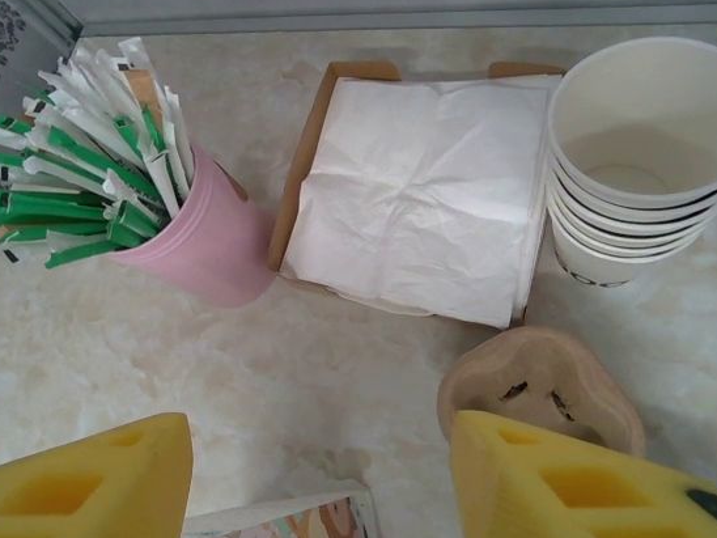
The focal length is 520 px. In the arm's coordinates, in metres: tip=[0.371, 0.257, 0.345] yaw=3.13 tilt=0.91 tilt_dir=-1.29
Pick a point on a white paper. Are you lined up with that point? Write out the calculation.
White paper: pixel (420, 185)
Going straight down, the gripper lands at: (471, 454)
Gap right in the image ~ -0.012 m
Gap up in the image ~ 0.204 m
Image right, in the arm's axes = (cos(yaw), sin(yaw)) = (cos(3.13), sin(3.13)) = (-1.000, 0.012)
Image up, in the arm's axes = (-sin(yaw), cos(yaw)) = (-0.012, -1.000)
Move = gap right * image right + gap up * image up = -0.012 * (-1.000, 0.012) + 0.204 * (-0.012, -1.000) = (0.010, -0.204) m
Goal = tip + move = (0.371, 0.257) + (0.010, -0.204) = (0.381, 0.053) m
Length of the move = sqrt(0.010**2 + (-0.204)**2) = 0.204 m
Lined up (within 0.02 m)? 0.204 >= 0.02, so no
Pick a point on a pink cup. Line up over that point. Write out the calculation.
Pink cup: pixel (211, 249)
Going straight down, the gripper lands at: (471, 454)
Gap right in the image ~ -0.168 m
Gap up in the image ~ 0.146 m
Image right, in the arm's axes = (cos(yaw), sin(yaw)) = (cos(3.13), sin(3.13)) = (-1.000, 0.012)
Image up, in the arm's axes = (-sin(yaw), cos(yaw)) = (-0.012, -1.000)
Move = gap right * image right + gap up * image up = -0.168 * (-1.000, 0.012) + 0.146 * (-0.012, -1.000) = (0.166, -0.148) m
Goal = tip + move = (0.371, 0.257) + (0.166, -0.148) = (0.537, 0.109) m
Length of the move = sqrt(0.166**2 + (-0.148)**2) = 0.222 m
Lined up already (within 0.02 m)? 0.222 >= 0.02, so no
